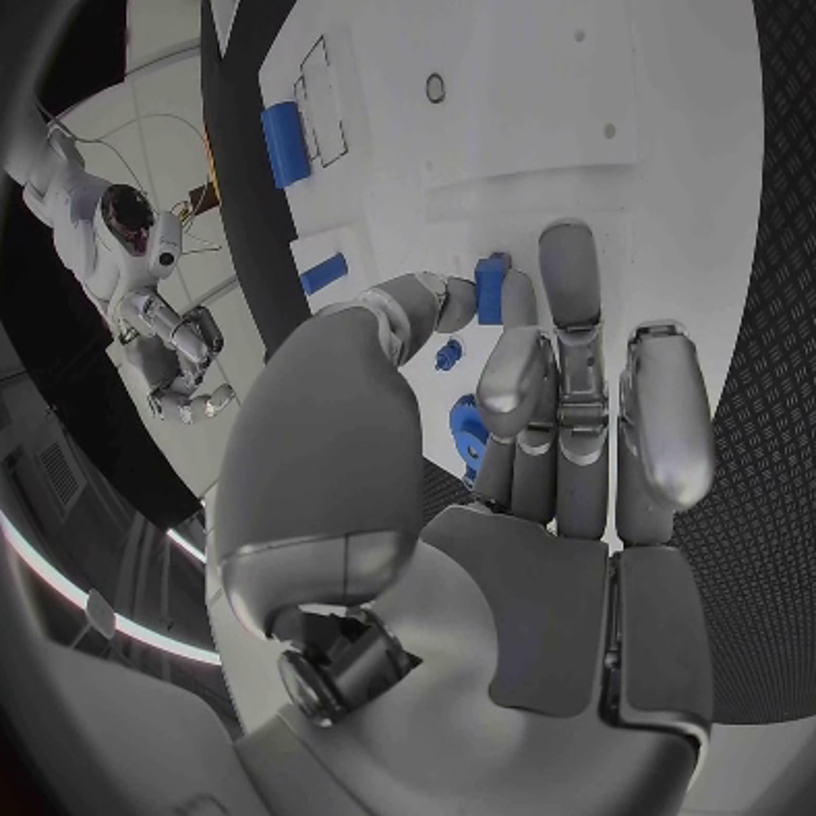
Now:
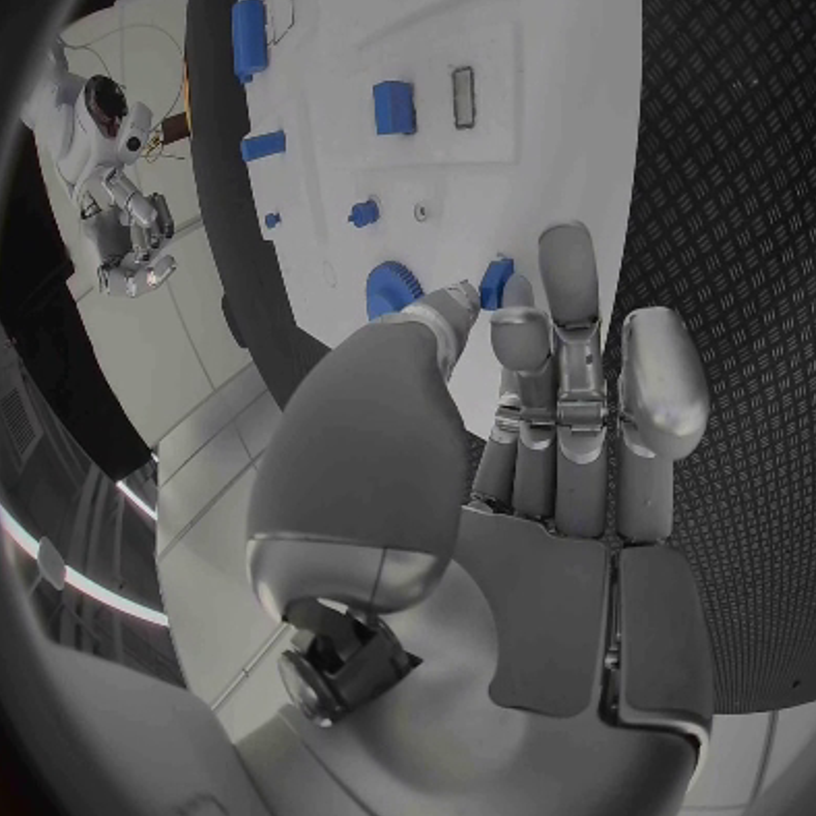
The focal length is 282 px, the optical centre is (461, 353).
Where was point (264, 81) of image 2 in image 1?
[308, 190]
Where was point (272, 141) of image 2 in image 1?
[331, 268]
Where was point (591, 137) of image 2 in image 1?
[690, 332]
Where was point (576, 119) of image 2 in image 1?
[679, 315]
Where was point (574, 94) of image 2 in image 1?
[679, 292]
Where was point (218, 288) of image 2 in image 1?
[258, 344]
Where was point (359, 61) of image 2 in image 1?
[432, 204]
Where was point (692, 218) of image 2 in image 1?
[766, 388]
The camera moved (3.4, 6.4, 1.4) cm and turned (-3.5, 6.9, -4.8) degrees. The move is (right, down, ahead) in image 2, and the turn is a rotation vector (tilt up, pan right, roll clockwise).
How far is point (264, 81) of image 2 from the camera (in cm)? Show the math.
In image 1: (308, 190)
Lens distortion: too large to triangulate
Estimated depth ≈ 19.1 cm
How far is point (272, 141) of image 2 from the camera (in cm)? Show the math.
In image 1: (331, 268)
Lens distortion: too large to triangulate
Estimated depth ≈ 17.6 cm
